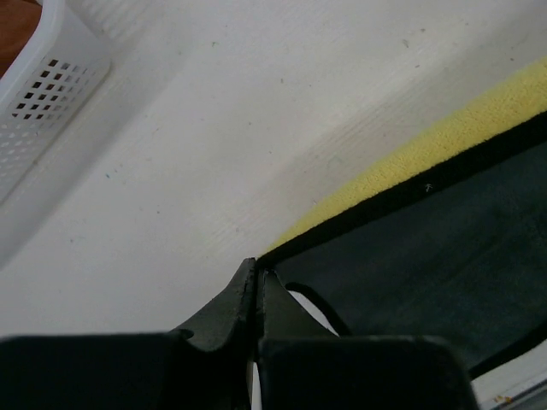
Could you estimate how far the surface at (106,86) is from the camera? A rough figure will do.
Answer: 12 inches
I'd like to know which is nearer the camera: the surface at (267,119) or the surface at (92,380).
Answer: The surface at (92,380)
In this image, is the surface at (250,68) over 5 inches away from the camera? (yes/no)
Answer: Yes
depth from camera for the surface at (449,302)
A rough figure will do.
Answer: 10 inches
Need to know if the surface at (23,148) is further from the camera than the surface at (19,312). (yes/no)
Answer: No
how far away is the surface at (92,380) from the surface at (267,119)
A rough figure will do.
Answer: 11 inches
